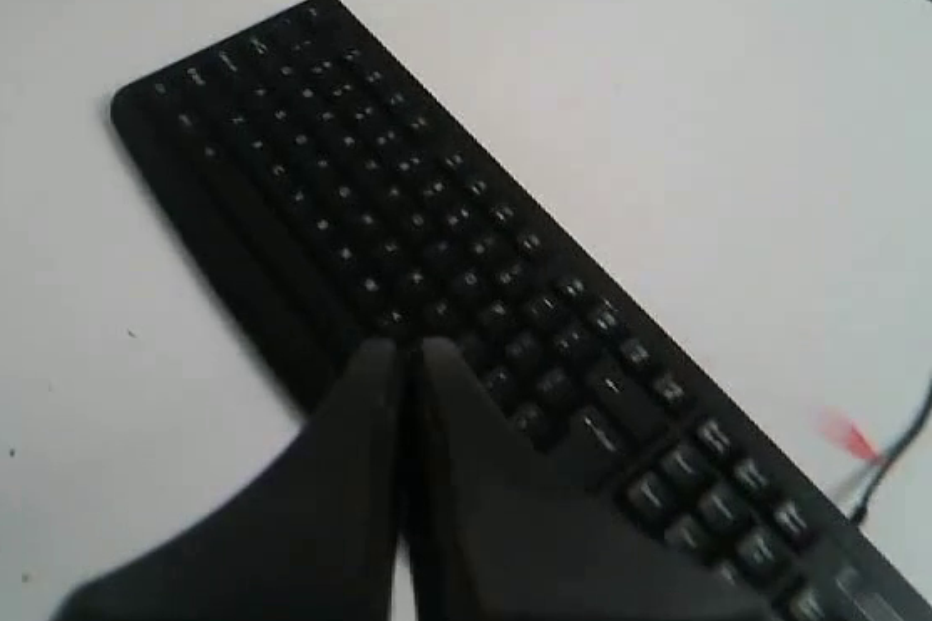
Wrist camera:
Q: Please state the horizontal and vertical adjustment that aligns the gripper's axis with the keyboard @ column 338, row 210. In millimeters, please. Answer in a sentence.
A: Aligning the claw with the keyboard @ column 338, row 210 in the tool frame takes 25 mm left and 61 mm down.
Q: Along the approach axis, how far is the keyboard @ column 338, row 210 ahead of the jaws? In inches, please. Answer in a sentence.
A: Measured along the approach axis, the fingertips are short of the keyboard @ column 338, row 210 by 10.3 in.
